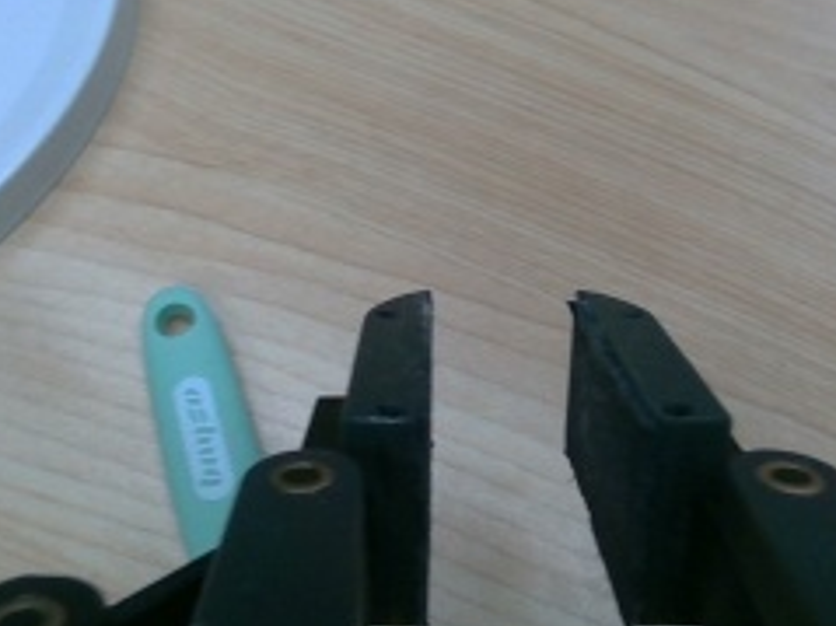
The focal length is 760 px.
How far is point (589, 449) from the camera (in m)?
0.093
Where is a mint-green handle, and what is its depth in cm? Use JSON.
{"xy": [201, 414], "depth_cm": 14.4}
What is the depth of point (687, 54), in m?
0.203
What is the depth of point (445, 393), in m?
0.156
